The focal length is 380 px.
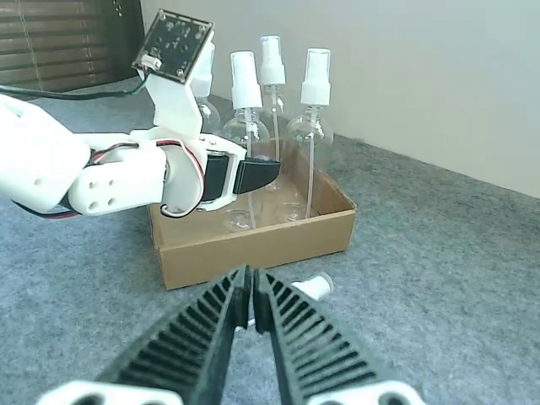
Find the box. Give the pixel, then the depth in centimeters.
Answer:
[253, 240], 27.4 centimeters

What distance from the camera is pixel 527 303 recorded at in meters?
0.280

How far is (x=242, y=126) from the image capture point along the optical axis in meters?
0.287

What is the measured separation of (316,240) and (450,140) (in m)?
0.238

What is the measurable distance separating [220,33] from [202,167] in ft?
1.406

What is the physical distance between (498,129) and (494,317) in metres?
0.221

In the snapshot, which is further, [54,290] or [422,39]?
[422,39]

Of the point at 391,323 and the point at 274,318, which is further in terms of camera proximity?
the point at 391,323

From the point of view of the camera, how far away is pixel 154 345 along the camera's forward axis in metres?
0.088

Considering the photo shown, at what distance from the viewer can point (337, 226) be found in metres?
0.299

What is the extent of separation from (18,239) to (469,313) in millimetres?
357

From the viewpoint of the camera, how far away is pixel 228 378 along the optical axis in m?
0.223

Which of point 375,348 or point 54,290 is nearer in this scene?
point 375,348

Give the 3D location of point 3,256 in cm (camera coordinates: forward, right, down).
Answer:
(29.9, -21.7, 4.2)

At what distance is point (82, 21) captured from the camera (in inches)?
26.09

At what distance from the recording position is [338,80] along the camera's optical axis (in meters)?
0.494

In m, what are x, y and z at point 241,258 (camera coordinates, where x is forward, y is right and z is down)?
(0.281, -0.028, 0.041)

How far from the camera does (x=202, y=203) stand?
0.251 m
